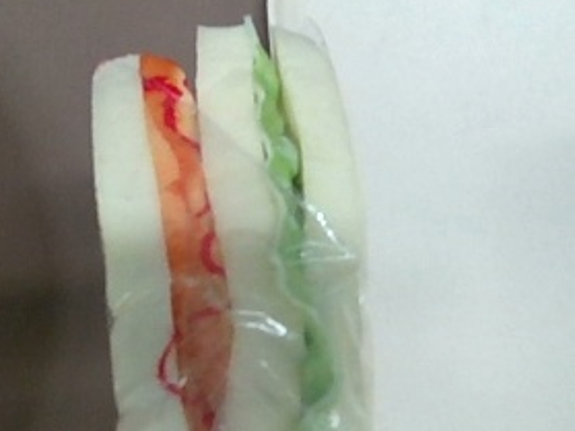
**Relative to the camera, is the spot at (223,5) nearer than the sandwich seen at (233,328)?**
No.

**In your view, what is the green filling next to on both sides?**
The green filling is between two slices of white bread.

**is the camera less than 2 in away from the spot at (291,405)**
No.

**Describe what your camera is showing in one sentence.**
A close-up, slightly blurry view shows a sandwich with white bread and orange-red and green fillings in clear wrapping, against a dark brownish area and a plain white area.

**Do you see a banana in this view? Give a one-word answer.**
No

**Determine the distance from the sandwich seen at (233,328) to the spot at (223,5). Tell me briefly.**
Looks like 9.8 in.

